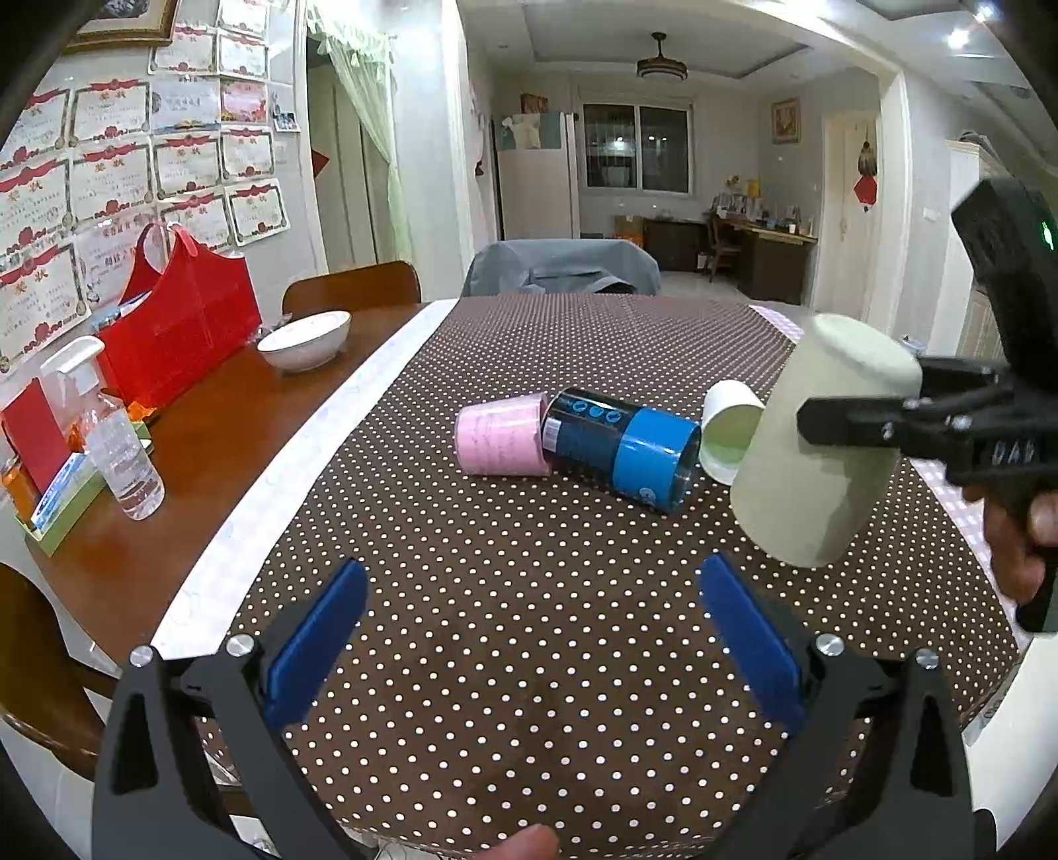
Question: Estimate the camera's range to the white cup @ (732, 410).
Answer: 28.1 cm

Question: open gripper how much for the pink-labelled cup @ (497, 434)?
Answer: 6.4 cm

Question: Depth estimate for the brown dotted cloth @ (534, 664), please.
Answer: 19.4 cm

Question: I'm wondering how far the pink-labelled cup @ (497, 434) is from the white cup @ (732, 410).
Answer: 17.9 cm

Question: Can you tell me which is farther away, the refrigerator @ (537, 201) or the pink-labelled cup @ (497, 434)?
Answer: The refrigerator

